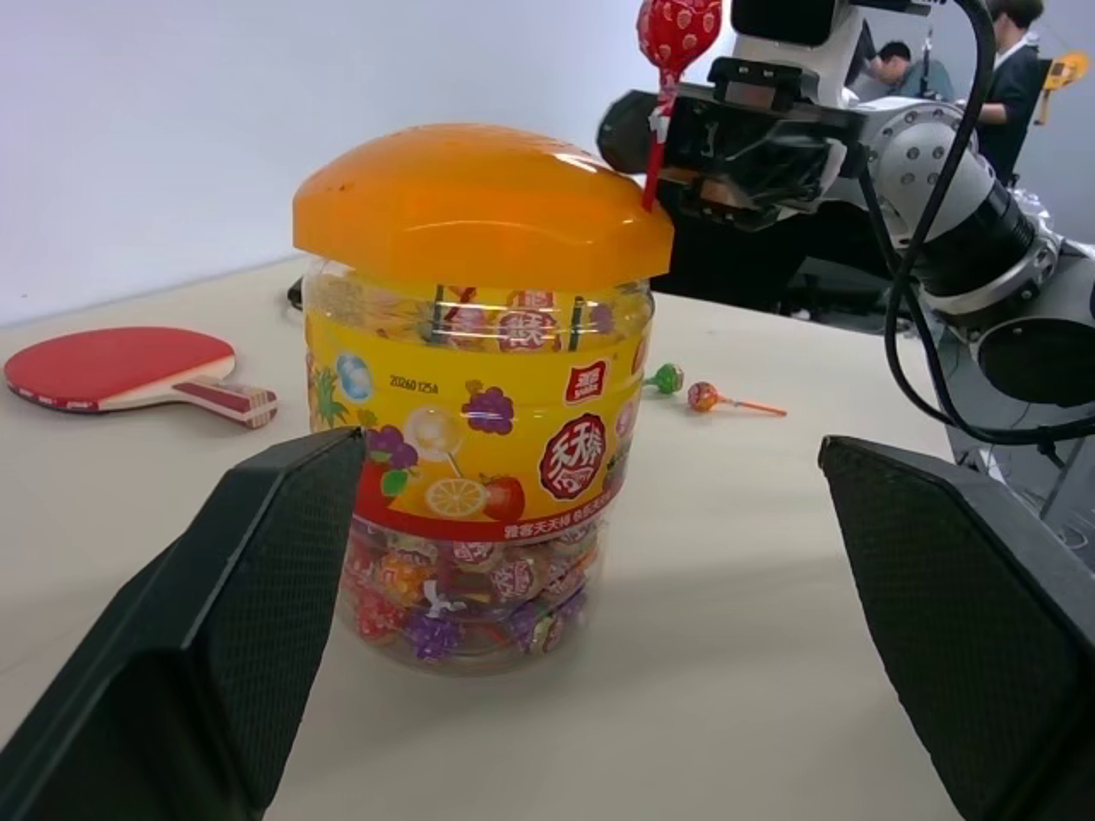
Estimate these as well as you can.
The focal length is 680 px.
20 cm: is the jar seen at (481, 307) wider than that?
no
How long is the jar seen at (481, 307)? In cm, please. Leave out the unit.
21.3
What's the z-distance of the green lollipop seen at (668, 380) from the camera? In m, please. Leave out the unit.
0.554
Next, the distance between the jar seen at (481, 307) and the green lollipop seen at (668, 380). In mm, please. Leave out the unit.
364
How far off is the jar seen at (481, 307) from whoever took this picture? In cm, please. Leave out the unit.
21.0
